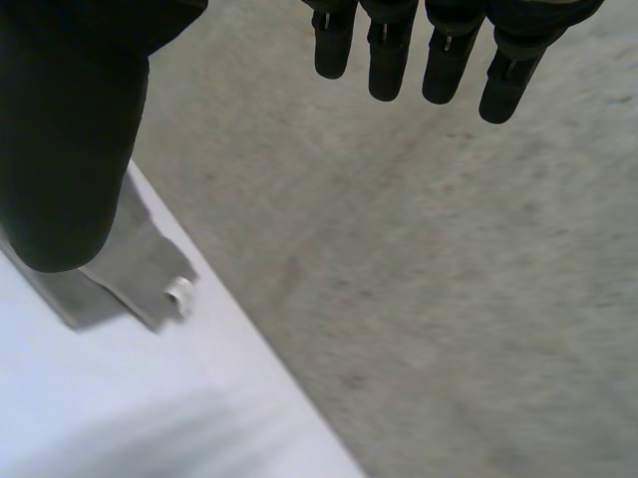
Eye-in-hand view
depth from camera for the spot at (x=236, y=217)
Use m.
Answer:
I'd say 0.666 meters.
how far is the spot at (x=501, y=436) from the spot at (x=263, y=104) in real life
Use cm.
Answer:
approx 60.7 centimeters
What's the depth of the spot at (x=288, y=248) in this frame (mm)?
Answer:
621 millimeters, roughly.
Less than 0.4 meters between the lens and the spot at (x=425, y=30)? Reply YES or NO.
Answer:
NO.
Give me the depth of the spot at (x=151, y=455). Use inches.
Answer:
Roughly 13.4 inches.
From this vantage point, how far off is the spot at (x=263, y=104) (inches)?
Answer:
The camera is 26.8 inches from the spot at (x=263, y=104).
